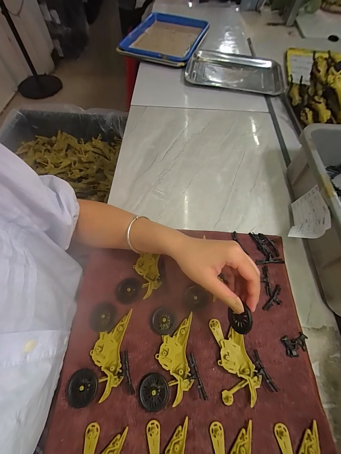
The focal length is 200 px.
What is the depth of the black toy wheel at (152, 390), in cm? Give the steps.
Endpoints: (153, 372), (153, 412)
Real span: about 5.1 cm
Apparent span = 412 - 372 = 40 px
Distance from the camera = focal length * real span / apparent span = 200 * 5.1 / 40 = 25.5 cm
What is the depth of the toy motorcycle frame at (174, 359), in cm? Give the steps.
Endpoints: (192, 312), (173, 406)
Real span: about 13.2 cm
Apparent span = sqrt((192 - 173)^2 + (406 - 312)^2) = 96 px
Distance from the camera = focal length * real span / apparent span = 200 * 13.2 / 96 = 27.5 cm
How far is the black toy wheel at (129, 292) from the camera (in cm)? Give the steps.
Endpoints: (128, 277), (128, 304)
Real span: about 4.2 cm
Apparent span = 304 - 277 = 27 px
Distance from the camera = focal length * real span / apparent span = 200 * 4.2 / 27 = 31.1 cm
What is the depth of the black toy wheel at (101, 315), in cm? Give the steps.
Endpoints: (103, 302), (103, 331)
Real span: about 4.4 cm
Apparent span = 331 - 302 = 29 px
Distance from the camera = focal length * real span / apparent span = 200 * 4.4 / 29 = 30.3 cm
